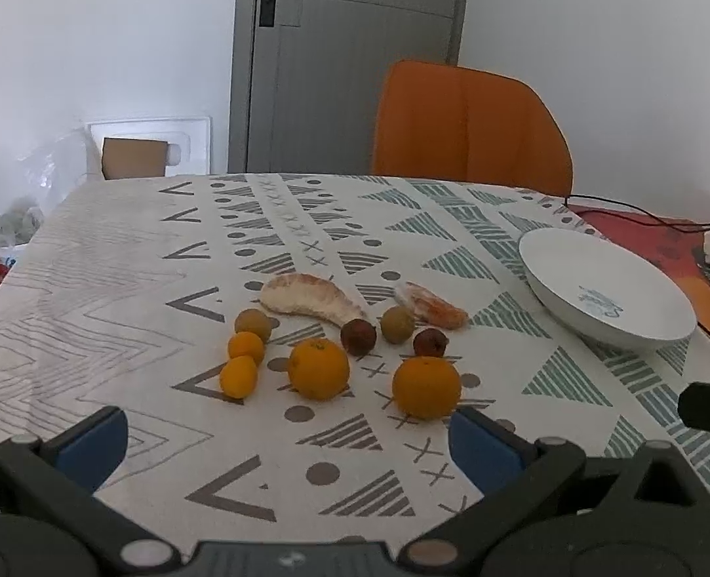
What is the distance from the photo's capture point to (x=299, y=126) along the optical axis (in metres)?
1.787

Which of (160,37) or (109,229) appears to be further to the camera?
(160,37)

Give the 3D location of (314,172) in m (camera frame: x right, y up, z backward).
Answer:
(-0.156, 0.459, -1.898)

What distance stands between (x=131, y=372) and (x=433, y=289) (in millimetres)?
266

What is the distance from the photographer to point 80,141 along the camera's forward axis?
142.3 centimetres

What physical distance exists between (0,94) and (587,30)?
197.5cm

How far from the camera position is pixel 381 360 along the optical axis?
349 mm

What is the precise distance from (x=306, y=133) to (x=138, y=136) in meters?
0.639

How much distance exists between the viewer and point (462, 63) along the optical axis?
178.6 centimetres

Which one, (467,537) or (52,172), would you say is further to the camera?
(52,172)

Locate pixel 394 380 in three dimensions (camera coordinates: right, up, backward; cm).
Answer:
(2.5, -5.7, -30.0)

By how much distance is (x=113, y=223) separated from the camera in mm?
468

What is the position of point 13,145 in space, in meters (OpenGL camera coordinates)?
(-1.269, 0.556, -1.455)

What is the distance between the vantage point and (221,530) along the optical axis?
0.211m

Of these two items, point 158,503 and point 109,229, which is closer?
point 158,503

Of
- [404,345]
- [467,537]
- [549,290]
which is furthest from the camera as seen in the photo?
[549,290]

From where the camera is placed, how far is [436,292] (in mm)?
435

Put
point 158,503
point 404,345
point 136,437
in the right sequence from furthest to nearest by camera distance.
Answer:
point 404,345, point 136,437, point 158,503

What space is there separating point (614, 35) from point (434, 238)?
40.31 inches

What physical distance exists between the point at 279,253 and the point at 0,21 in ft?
5.509

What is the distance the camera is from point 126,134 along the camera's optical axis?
1.578m

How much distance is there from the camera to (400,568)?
0.191 ft

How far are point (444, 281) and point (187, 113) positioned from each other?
151.4cm
